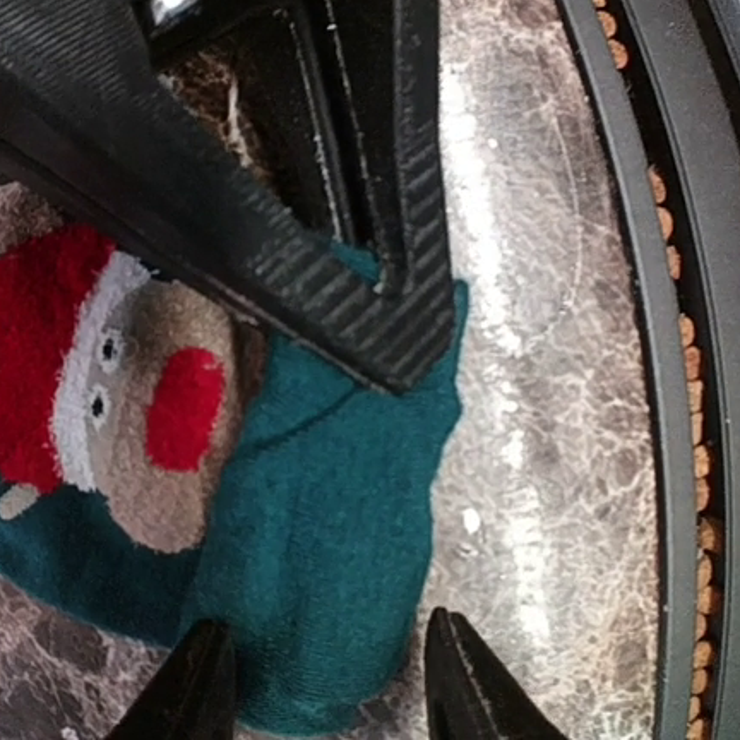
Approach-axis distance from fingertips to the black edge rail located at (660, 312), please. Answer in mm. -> 40 mm
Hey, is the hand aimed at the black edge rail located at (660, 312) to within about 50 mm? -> no
